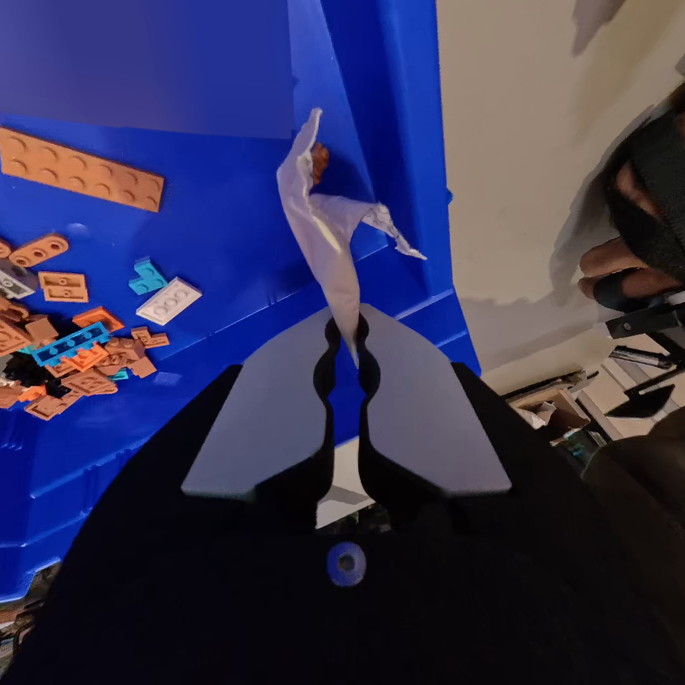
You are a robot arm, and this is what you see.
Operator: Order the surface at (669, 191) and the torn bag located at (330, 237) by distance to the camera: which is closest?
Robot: the torn bag located at (330, 237)
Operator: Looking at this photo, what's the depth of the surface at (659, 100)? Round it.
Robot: 20 cm
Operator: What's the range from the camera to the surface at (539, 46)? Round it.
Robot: 15 cm
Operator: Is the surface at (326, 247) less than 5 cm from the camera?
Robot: no
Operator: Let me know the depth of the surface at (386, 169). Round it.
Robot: 14 cm
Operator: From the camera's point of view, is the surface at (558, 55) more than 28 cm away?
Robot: no
